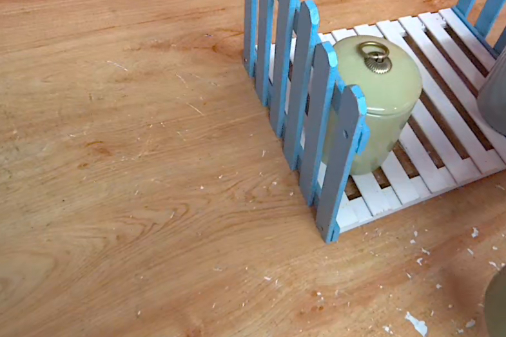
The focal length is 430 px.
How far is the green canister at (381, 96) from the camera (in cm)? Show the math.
Actual span: about 9.1 cm
Edges: (373, 37), (390, 151)
Span in pixels = sqrt((390 - 373)^2 + (151 - 37)^2) = 115 px
Depth = focal length * actual span / span in pixels = 430 * 9.1 / 115 = 34.0 cm
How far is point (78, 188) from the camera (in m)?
0.359
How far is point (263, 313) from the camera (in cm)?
32.3
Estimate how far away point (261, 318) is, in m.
0.322
